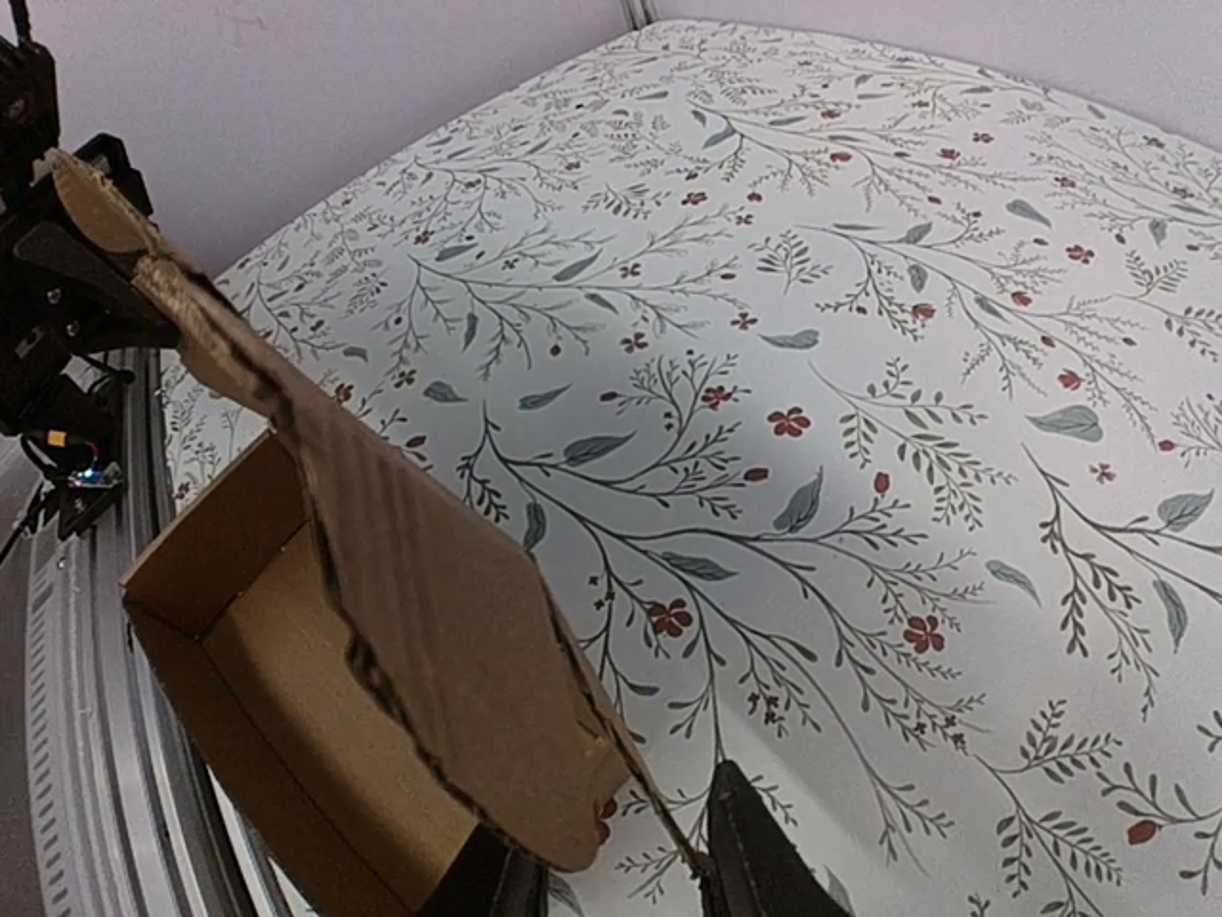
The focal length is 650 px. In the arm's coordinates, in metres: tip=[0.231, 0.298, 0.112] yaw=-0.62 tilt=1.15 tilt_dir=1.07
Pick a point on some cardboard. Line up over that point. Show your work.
Cardboard: pixel (358, 765)
Where the gripper would land: (716, 846)
Offset right in the image ≈ -0.124 m
Offset up in the image ≈ 0.029 m
Image right, in the arm's axes = (cos(yaw), sin(yaw)) = (cos(-0.62), sin(-0.62)) = (0.814, -0.581)
Image up, in the arm's axes = (-sin(yaw), cos(yaw)) = (0.581, 0.814)
Move = offset right × image right + offset up × image up = -0.124 × (0.814, -0.581) + 0.029 × (0.581, 0.814) = (-0.084, 0.096) m
Target = tip + move = (0.231, 0.298) + (-0.084, 0.096) = (0.147, 0.394) m
Distance to move = √((-0.084)² + 0.096²) = 0.128 m
Already lined up (within 0.02 m)? 0.128 ≥ 0.02, so no
